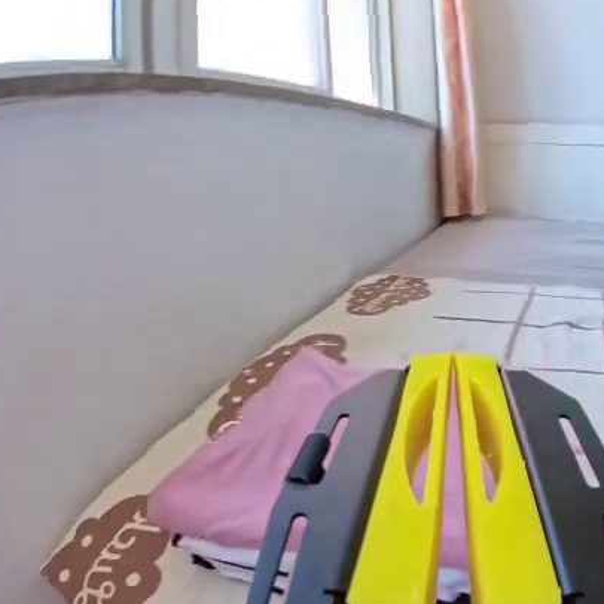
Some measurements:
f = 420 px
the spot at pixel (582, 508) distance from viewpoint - 5.9 centimetres.
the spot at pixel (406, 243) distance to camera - 150.1 centimetres.
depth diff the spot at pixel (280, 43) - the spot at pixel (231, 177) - 34.6 centimetres.
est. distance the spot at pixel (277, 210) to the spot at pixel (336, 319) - 24.8 centimetres.
